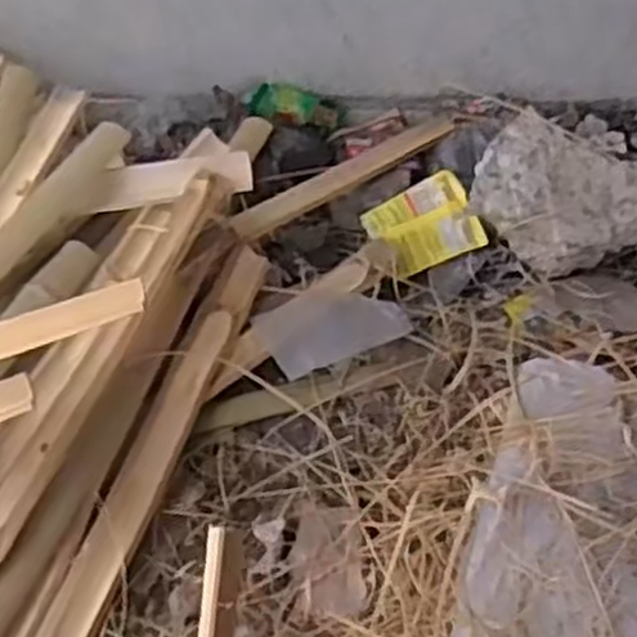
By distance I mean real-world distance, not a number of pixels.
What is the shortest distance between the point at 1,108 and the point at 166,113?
212 mm

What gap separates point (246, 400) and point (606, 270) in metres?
0.47

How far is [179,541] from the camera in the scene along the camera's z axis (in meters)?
0.85

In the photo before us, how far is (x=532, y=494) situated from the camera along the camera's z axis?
78.8cm

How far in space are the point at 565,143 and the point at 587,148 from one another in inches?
1.15

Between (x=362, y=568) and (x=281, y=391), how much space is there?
210 mm

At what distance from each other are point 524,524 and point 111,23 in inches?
29.15

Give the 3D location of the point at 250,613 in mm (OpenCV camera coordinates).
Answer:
(-59, 255, 803)

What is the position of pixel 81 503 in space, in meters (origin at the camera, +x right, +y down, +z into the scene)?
(-0.202, 0.161, 0.816)

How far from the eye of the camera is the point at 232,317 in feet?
3.16

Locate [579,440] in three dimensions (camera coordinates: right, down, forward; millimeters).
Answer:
(235, 111, 836)

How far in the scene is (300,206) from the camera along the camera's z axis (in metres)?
1.08

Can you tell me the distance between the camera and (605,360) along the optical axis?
96.2cm

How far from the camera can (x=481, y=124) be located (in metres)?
1.20

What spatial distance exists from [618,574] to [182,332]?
459mm

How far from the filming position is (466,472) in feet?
2.73

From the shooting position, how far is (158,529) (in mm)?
858

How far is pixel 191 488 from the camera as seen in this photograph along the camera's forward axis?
2.939 feet
